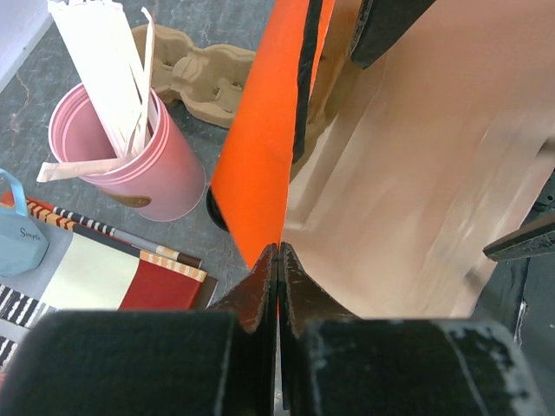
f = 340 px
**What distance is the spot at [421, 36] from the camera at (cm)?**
21.7 cm.

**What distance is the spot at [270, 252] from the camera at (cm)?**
13.5 cm.

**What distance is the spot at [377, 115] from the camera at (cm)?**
26.2 cm.

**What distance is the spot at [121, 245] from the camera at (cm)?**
41.7 cm.

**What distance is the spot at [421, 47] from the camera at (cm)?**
21.9 cm.

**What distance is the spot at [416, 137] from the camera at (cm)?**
23.0 cm.

